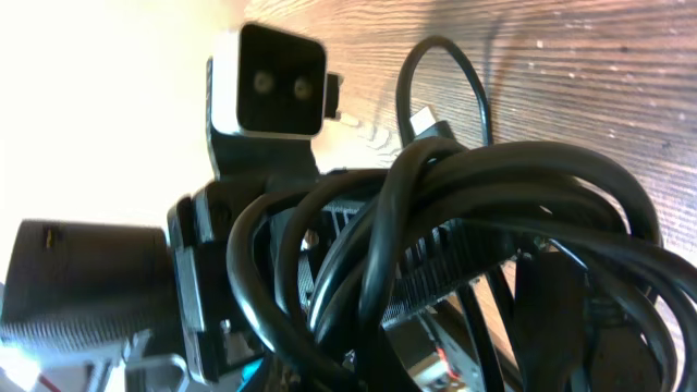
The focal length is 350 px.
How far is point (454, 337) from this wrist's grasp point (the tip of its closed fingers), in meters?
0.301

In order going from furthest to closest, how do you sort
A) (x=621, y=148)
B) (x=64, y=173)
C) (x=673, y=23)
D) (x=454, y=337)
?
(x=64, y=173)
(x=454, y=337)
(x=621, y=148)
(x=673, y=23)

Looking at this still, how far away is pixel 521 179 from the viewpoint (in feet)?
0.286

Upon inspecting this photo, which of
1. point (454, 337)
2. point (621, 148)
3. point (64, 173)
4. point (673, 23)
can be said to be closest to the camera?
point (673, 23)

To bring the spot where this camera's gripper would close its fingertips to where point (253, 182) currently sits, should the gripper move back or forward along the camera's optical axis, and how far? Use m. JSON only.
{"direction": "forward", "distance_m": 0.029}

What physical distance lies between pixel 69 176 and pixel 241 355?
796 millimetres

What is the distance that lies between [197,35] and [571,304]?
0.802 metres

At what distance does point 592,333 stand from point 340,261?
0.077m

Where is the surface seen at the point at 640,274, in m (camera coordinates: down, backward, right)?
(0.021, -0.090, 0.076)

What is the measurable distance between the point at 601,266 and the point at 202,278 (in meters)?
0.119

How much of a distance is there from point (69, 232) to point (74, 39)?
0.704 m

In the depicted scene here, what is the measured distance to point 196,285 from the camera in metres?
0.119

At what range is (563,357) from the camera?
101 mm

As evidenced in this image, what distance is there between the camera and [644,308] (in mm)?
95

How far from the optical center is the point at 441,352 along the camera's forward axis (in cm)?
37.8

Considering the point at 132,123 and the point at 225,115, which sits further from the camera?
the point at 132,123

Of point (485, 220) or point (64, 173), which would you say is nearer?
point (485, 220)

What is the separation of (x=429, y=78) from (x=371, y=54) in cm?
8.0

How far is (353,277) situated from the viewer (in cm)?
8.6

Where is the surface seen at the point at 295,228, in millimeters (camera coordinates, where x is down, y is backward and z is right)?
(8, -89, -12)

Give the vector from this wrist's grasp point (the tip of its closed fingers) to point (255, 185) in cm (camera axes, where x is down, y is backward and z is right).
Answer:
(-3.8, -2.8, -3.1)

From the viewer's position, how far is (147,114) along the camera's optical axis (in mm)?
728

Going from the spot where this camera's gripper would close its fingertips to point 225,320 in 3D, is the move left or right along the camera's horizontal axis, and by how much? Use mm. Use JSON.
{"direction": "left", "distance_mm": 40}

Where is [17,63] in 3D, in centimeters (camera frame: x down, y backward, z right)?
(-23.4, -62.9, -58.7)

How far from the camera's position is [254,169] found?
0.163 metres

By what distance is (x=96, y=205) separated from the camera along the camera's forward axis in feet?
2.437
